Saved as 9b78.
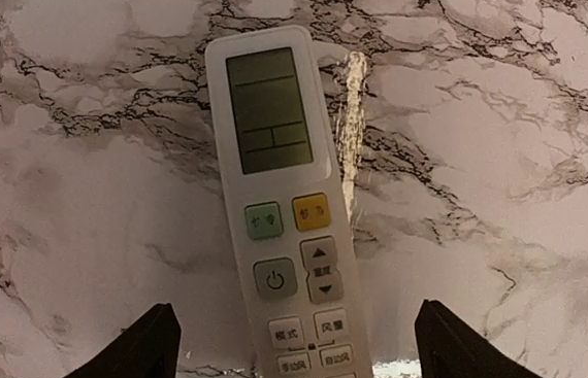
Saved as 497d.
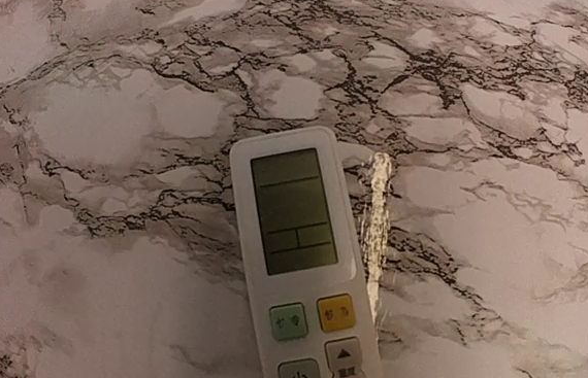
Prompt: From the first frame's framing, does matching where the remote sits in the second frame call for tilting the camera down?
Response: No

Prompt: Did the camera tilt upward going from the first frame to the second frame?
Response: Yes

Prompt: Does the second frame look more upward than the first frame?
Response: Yes

